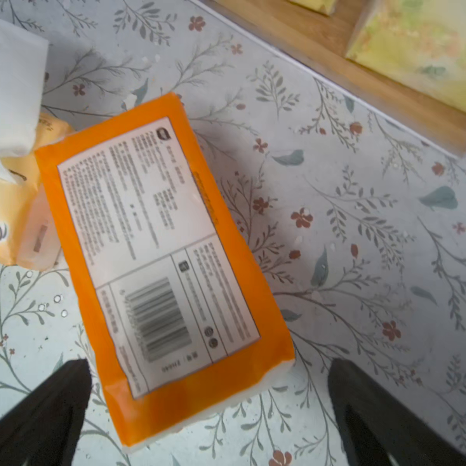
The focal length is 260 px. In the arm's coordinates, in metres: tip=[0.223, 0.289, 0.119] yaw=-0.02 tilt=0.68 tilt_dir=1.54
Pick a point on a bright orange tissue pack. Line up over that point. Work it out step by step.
Bright orange tissue pack: pixel (187, 329)
Going straight down, the gripper lands at: (209, 356)
Gap right in the image ≈ -0.011 m
Gap up in the image ≈ 0.012 m
Image right, in the arm's axes = (cos(yaw), sin(yaw)) = (cos(-0.02), sin(-0.02)) = (1.000, -0.020)
Image up, in the arm's axes = (-sin(yaw), cos(yaw)) = (0.020, 1.000)
Move = gap right * image right + gap up * image up = -0.011 * (1.000, -0.020) + 0.012 * (0.020, 1.000) = (-0.011, 0.012) m
New position = tip + move = (0.223, 0.289) + (-0.011, 0.012) = (0.212, 0.301) m
Distance to move = sqrt((-0.011)^2 + 0.012^2) = 0.016 m
Lined up already (within 0.02 m)? 0.016 < 0.02, so yes
